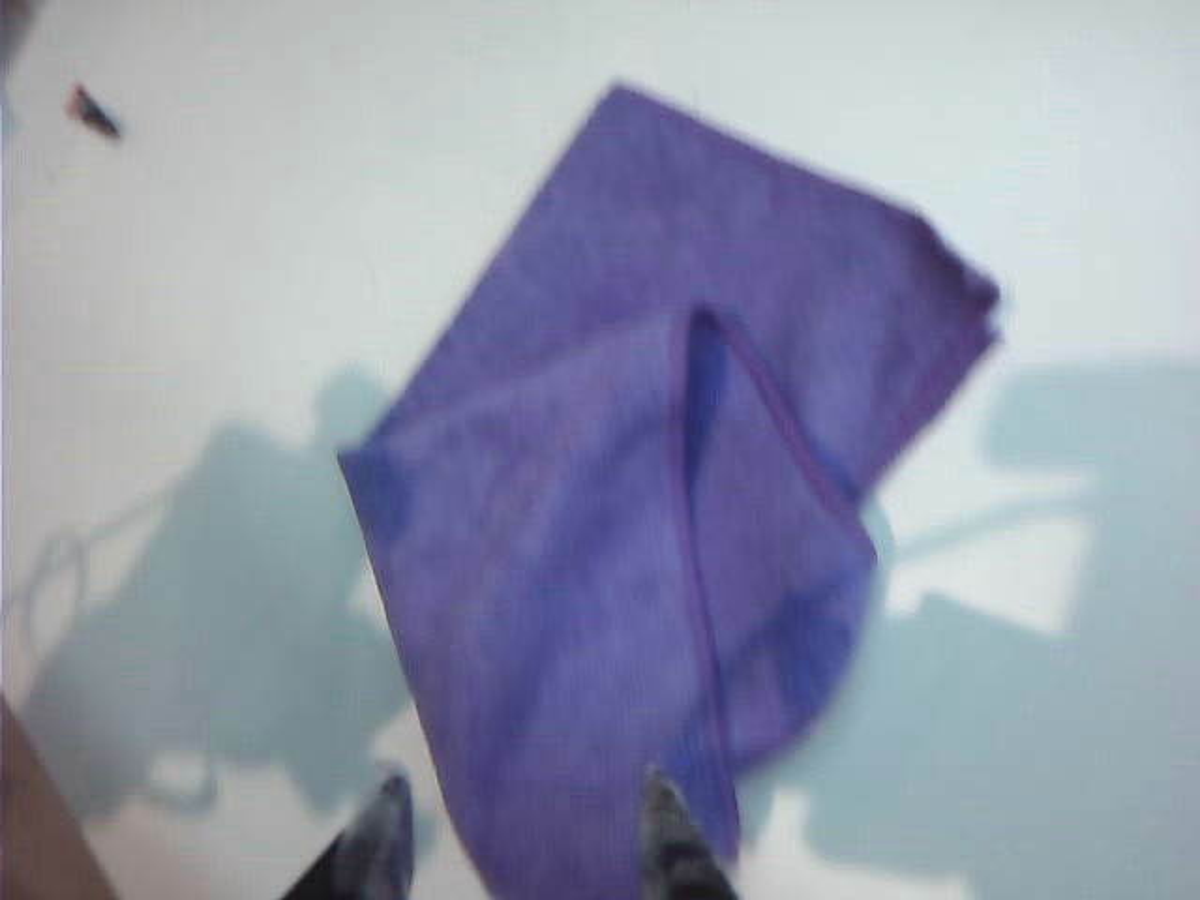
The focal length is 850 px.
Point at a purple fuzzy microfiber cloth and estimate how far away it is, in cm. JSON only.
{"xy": [610, 488], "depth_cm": 23.6}
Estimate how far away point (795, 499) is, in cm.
23.3
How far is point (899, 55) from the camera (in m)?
0.247
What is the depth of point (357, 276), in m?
0.325
